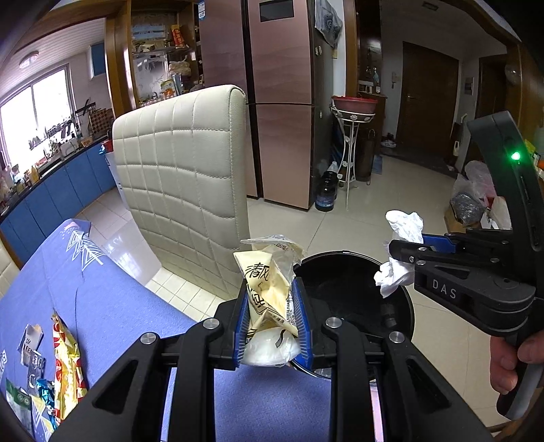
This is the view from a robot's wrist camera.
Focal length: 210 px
Question: Which is more close to camera, the surface at (390,85) or the tissue near (396,274)?
Answer: The tissue near (396,274).

Question: Is a blue tablecloth visible? Yes or no?
Answer: Yes.

Question: the depth at the surface at (291,86)?
Answer: About 40.1 inches.

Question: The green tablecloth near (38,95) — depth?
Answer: I can't see the green tablecloth here.

Question: Where in the image do you see the crumpled cream tissue-pack wrapper, and how far from the camera (in inches)?
Answer: (268,272), 4.7 inches

Question: How far into the scene is the surface at (302,130), counting from the camera?
Answer: About 46.8 inches.

